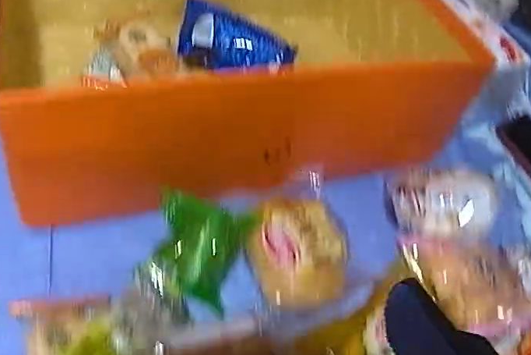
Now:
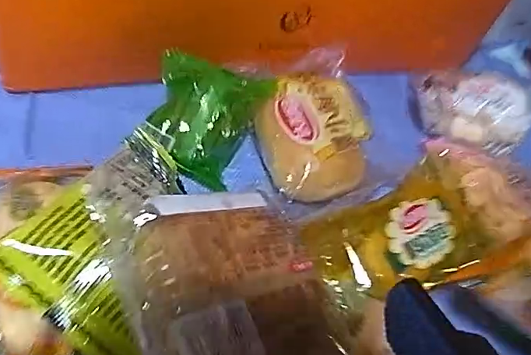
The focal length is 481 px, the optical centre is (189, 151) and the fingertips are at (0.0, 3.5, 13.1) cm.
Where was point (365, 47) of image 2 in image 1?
[343, 157]
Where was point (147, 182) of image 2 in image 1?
[158, 316]
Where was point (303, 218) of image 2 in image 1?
[290, 332]
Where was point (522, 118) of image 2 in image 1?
[487, 210]
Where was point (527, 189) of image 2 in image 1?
[495, 276]
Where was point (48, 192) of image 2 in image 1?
[76, 323]
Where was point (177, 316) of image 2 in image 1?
out of view
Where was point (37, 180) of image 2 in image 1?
[65, 312]
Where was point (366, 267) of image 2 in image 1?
out of view
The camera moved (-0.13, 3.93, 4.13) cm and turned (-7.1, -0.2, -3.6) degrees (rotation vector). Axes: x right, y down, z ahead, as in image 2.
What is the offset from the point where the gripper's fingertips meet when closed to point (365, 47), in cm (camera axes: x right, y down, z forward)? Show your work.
Match in image 1: (343, 157)
Lens distortion: too large to triangulate
Depth by eye ≈ 28.9 cm
Right of the camera ≈ 11.3 cm
Down from the camera ≈ -6.6 cm
From the fingertips = (right, down, depth) − fingertips = (11.3, -6.6, 28.9) − (0.0, 3.5, 13.1) = (11.3, -10.1, 15.8) cm
Would the fingertips close on that exact spot? no
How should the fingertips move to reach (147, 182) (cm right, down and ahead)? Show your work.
Match in image 1: (158, 316)
Lens distortion: too large to triangulate
Depth by eye ≈ 21.3 cm
Right of the camera = (x − centre x) × depth ÷ focal length = (147 − 189) × 21.3 ÷ 481 = -1.9 cm
Down from the camera = (y − centre y) × depth ÷ focal length = (182 − 151) × 21.3 ÷ 481 = 1.4 cm
From the fingertips = (right, down, depth) − fingertips = (-1.9, 1.4, 21.3) − (0.0, 3.5, 13.1) = (-1.9, -2.1, 8.2) cm
Would the fingertips close on that exact spot? no
